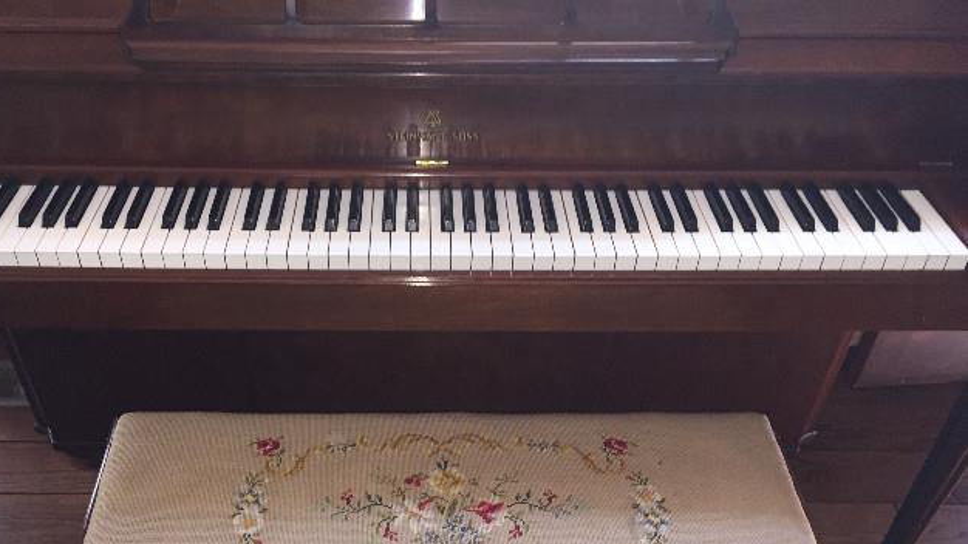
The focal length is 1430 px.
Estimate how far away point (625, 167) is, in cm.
170.9
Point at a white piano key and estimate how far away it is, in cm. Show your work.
Pixel: (401, 235)
Endpoints: (399, 269), (402, 189)
Apparent span = √((402 − 399)² + (269 − 189)²) = 80 px
True span ≈ 9.1 cm
Depth = focal length × true span ÷ apparent span = 1430 × 9.1 ÷ 80 = 162.7 cm
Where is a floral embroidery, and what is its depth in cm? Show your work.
Pixel: (453, 521)
Endpoints: (234, 518), (670, 524)
Apparent span = √((670 − 234)² + (524 − 518)²) = 436 px
True span ≈ 48.2 cm
Depth = focal length × true span ÷ apparent span = 1430 × 48.2 ÷ 436 = 158.1 cm
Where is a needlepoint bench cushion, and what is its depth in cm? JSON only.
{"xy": [447, 538], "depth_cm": 155.8}
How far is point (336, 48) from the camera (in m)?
1.581
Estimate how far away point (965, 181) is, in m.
1.691
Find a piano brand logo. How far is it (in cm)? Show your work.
Pixel: (432, 132)
Endpoints: (388, 132), (478, 133)
Apparent span = √((478 − 388)² + (133 − 132)²) = 90 px
True span ≈ 10.5 cm
Depth = focal length × true span ÷ apparent span = 1430 × 10.5 ÷ 90 = 166.8 cm
